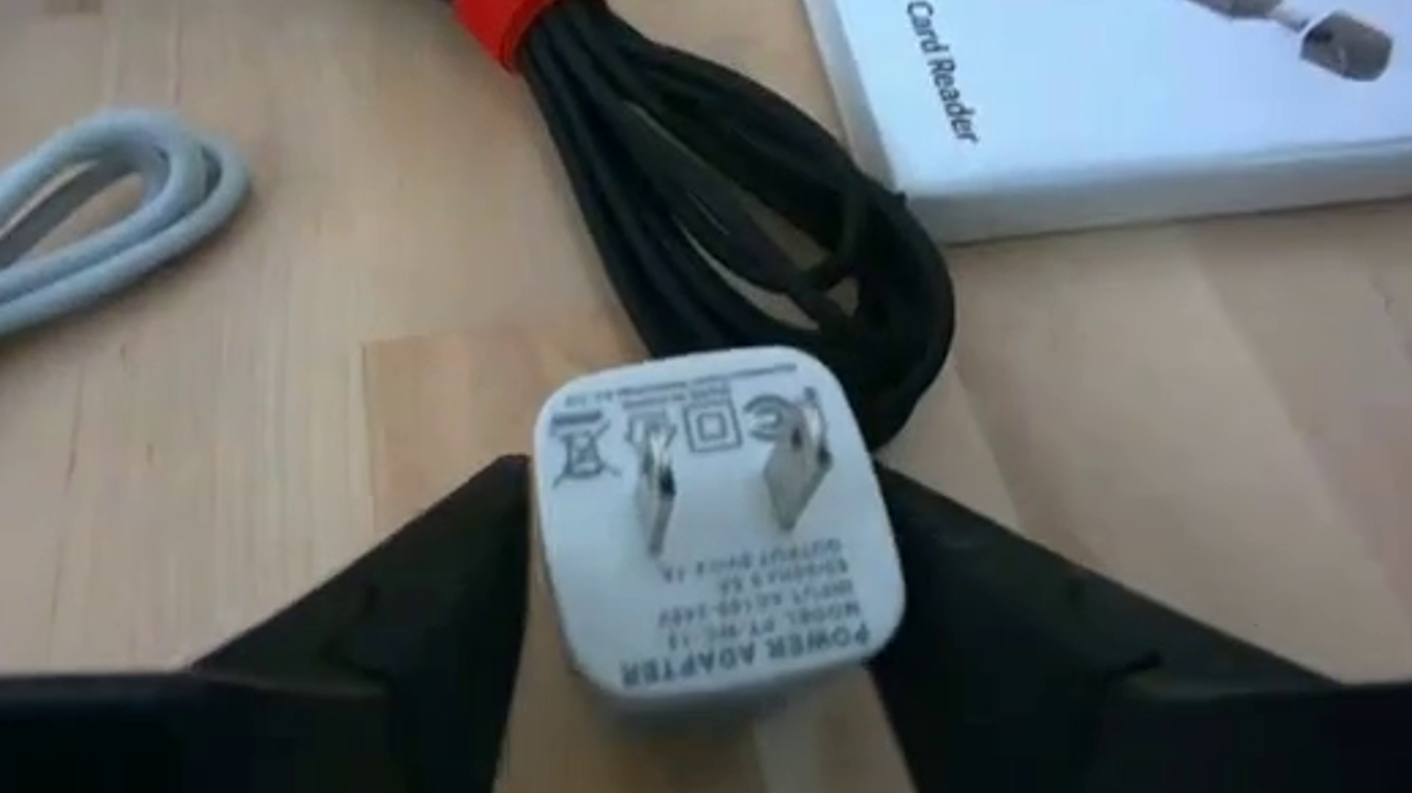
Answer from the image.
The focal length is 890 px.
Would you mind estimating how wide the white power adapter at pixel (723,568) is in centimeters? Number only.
3.2

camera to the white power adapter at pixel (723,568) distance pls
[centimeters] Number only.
8.1

